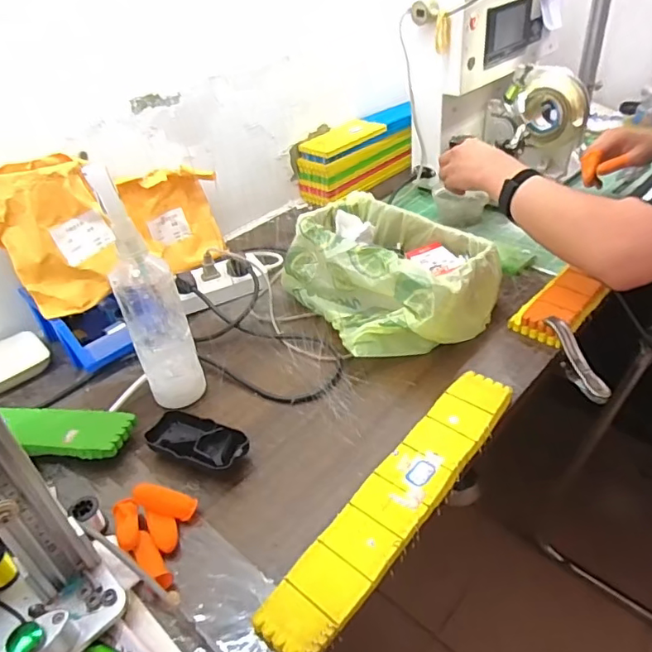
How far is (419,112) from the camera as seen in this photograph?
93.6 centimetres

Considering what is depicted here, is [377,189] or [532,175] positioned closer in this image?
[532,175]

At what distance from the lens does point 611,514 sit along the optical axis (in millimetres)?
1065

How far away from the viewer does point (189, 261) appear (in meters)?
0.856

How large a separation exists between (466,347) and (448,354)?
0.026 metres

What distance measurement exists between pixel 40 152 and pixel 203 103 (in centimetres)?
25.6

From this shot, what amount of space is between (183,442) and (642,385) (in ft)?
2.206

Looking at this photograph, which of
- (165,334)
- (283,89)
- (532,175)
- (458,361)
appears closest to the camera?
(165,334)

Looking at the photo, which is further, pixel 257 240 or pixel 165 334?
pixel 257 240

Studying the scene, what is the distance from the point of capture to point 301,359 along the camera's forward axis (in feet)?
2.162

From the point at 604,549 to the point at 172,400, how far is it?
0.934 meters

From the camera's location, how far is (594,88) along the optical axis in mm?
1004

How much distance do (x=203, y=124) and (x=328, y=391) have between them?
49.4cm

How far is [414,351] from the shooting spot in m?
0.656

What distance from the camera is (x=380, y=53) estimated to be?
41.00 inches

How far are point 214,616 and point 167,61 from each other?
2.363ft

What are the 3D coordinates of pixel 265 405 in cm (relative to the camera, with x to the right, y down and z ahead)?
(-7.1, 9.3, 61.3)

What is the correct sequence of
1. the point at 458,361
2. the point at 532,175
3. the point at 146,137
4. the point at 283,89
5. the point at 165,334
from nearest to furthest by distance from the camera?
the point at 165,334
the point at 458,361
the point at 532,175
the point at 146,137
the point at 283,89

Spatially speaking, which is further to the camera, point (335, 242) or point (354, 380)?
point (335, 242)

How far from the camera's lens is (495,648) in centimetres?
100.8

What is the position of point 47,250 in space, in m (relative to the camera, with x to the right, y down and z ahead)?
(-0.338, -0.092, 0.634)

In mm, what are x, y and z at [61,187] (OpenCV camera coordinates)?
(-320, -168, 632)

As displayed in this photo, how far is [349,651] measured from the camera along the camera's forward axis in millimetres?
988
